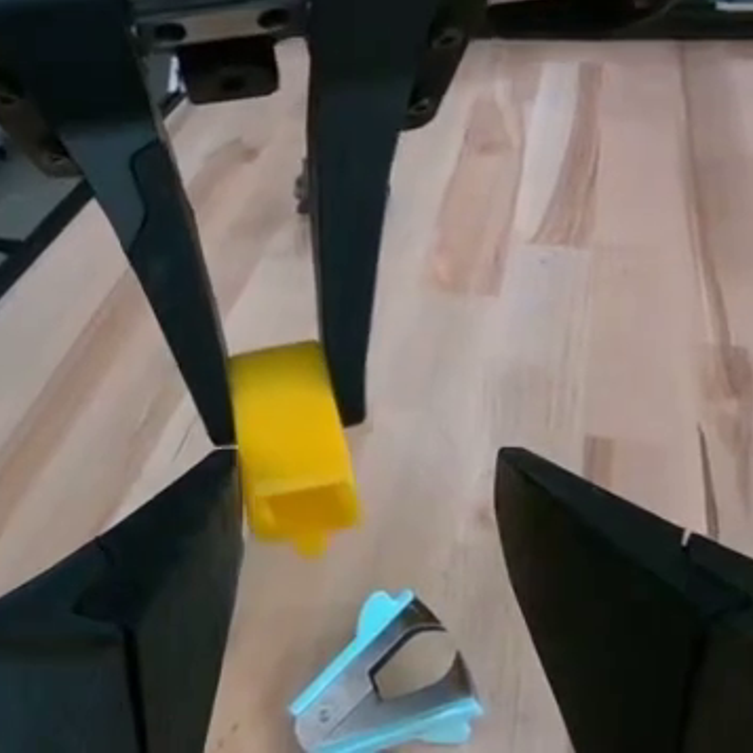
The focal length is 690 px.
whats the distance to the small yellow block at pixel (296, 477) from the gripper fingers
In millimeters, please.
About 14 millimeters
